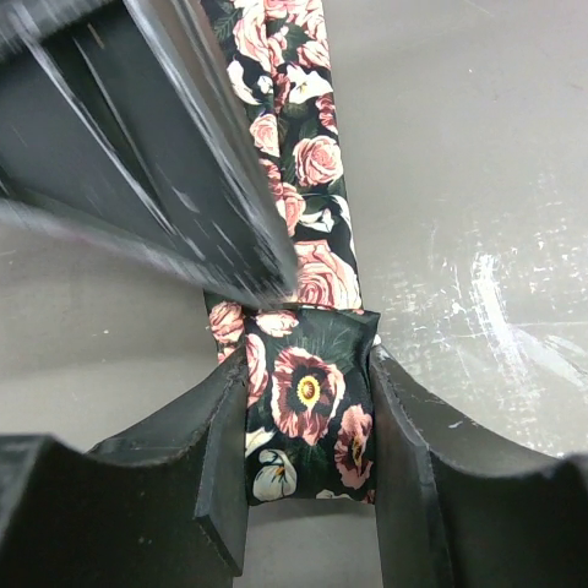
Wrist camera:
* **lateral gap to the floral fabric at (271, 39) (centimetres; use signs: + is right):** -1.6
* **end effector to the floral fabric at (271, 39) axial (centimetres):** 11.1
